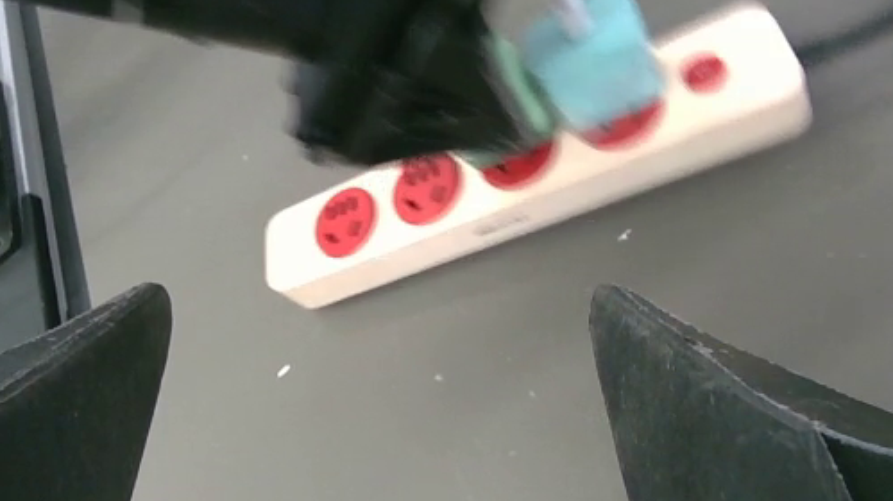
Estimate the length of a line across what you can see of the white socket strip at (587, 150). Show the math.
Real size ≈ 24.3 cm
Opposite edges: (279, 290), (796, 56)
Size in the image = √((796 - 279)² + (290 - 56)²) = 567 px
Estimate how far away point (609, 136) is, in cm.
27.6
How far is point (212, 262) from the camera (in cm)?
42.3
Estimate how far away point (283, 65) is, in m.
0.456
